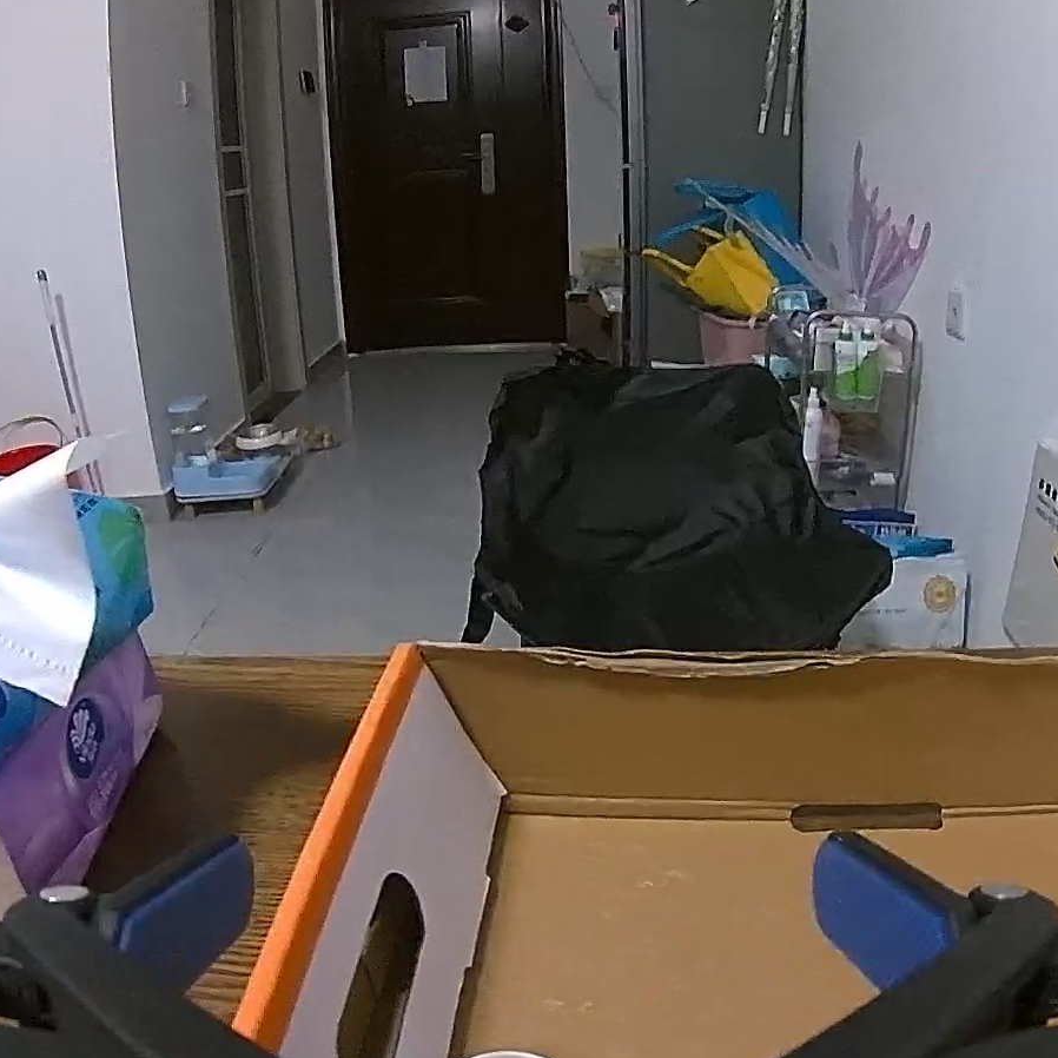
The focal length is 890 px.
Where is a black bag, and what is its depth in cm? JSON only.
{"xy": [659, 510], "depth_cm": 131.7}
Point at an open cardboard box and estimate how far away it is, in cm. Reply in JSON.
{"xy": [777, 734], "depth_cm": 28.7}
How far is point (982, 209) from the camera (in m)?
1.291
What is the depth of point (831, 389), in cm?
162.4
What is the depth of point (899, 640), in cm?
144.4
